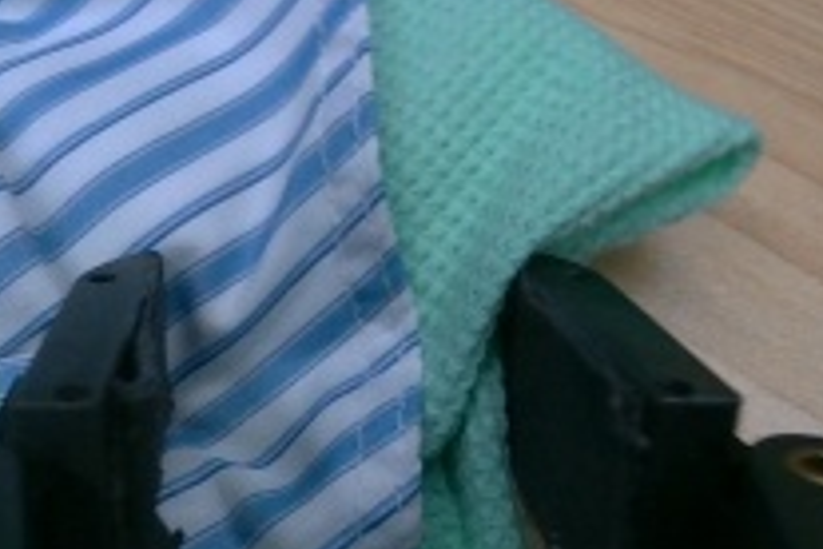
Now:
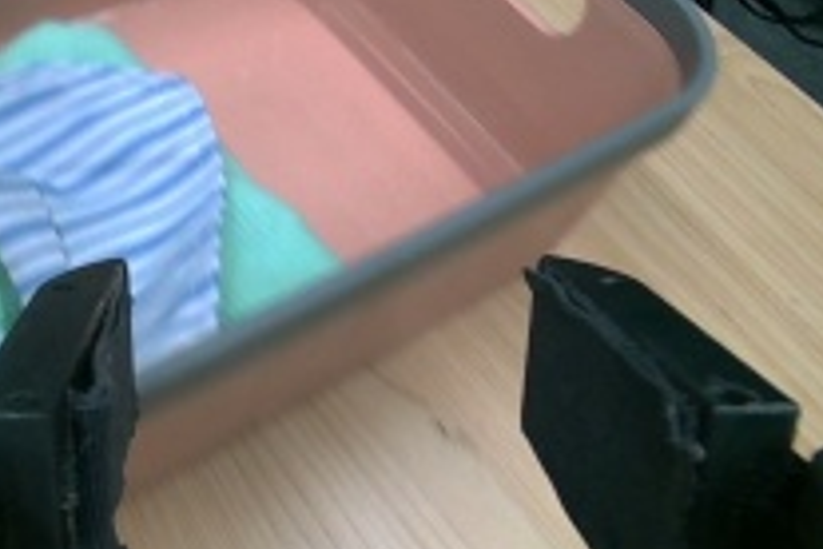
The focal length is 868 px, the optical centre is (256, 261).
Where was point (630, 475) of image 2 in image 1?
on the gripper
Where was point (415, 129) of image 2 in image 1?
out of view
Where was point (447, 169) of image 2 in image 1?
out of view
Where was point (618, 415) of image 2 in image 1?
on the gripper
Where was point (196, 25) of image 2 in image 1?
out of view
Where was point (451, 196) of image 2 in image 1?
out of view
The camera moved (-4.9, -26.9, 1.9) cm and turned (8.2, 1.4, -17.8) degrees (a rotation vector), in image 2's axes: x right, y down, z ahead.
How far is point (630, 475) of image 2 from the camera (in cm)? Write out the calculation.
Same point in image 1: it moves with the camera, so can't triangulate
Estimated depth ≈ 7.8 cm
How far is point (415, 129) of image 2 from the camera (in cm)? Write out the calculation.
Same point in image 1: out of view, so can't triangulate
Estimated depth ≈ 32.7 cm
